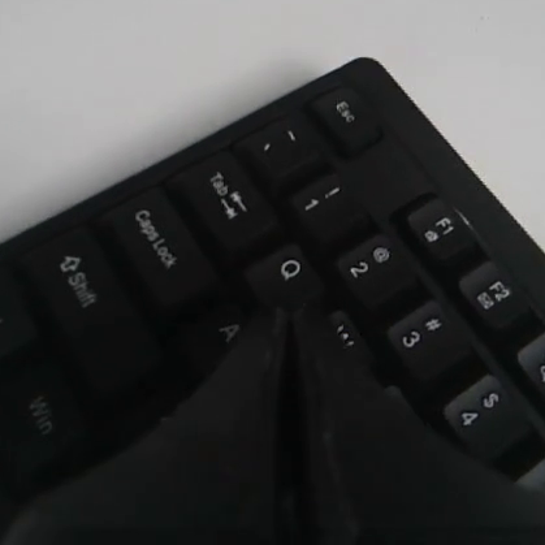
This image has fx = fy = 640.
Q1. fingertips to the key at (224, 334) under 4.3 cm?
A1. yes

